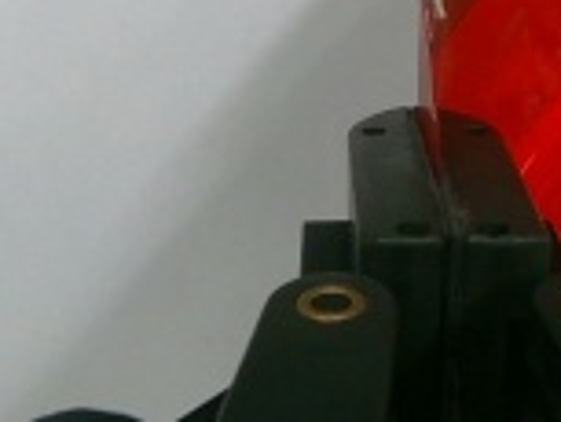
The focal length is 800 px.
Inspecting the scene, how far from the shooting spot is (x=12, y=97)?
17.5cm

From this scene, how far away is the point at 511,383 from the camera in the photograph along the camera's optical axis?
0.09 metres

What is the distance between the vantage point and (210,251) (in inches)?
6.35

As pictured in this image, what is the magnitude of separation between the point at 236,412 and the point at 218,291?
9.4cm

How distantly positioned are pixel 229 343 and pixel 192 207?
0.03 metres

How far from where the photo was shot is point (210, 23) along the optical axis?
7.01 inches

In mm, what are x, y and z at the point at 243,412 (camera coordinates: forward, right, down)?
(65, -3, 16)

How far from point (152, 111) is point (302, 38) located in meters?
0.04

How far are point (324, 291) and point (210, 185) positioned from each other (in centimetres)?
8.7

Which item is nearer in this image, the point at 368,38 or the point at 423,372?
the point at 423,372

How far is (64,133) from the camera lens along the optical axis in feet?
0.56

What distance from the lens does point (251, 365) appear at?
7.1 centimetres

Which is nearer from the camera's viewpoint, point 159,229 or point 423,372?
point 423,372

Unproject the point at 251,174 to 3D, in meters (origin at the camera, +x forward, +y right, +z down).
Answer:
(0.166, -0.006, -0.008)

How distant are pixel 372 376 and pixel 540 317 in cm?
1.9

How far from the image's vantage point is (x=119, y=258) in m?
0.16

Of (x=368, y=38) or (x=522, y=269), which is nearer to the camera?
(x=522, y=269)

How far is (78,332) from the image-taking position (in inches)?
6.22

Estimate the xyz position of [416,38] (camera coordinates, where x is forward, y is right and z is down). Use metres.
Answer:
(0.174, 0.030, -0.038)

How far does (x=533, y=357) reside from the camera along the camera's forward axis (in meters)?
0.08

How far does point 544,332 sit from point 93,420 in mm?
41
